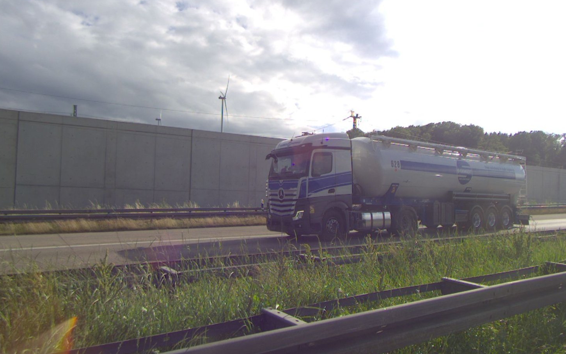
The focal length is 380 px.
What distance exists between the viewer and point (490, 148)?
65.3 ft

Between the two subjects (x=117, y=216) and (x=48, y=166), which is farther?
(x=48, y=166)

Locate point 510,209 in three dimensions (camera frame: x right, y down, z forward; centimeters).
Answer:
(1160, 163, 2056)

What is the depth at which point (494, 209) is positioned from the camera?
19.9m

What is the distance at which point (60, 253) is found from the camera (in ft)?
29.6

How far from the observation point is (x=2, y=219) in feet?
47.9

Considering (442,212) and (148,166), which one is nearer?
(442,212)

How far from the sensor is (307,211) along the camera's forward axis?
14739 millimetres

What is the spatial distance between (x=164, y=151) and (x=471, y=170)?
17576mm

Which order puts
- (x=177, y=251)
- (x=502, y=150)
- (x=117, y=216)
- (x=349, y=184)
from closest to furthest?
(x=177, y=251)
(x=349, y=184)
(x=117, y=216)
(x=502, y=150)

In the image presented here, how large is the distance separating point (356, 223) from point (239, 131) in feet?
51.3

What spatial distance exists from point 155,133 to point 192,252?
54.0ft

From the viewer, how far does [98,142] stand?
72.9 feet

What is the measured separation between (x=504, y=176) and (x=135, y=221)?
60.6 feet

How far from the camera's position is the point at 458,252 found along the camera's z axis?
19.8 feet

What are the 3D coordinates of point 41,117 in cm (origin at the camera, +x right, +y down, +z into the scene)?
(-1344, -316, 2051)

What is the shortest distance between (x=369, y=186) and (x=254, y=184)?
1493 centimetres

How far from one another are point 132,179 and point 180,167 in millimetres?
3273

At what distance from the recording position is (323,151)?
14.4m

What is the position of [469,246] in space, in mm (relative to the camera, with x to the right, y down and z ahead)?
(2894, 1040, 6191)

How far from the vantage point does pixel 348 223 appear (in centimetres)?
1402

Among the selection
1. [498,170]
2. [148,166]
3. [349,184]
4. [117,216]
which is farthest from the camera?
[148,166]

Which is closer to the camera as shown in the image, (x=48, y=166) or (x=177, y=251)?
(x=177, y=251)
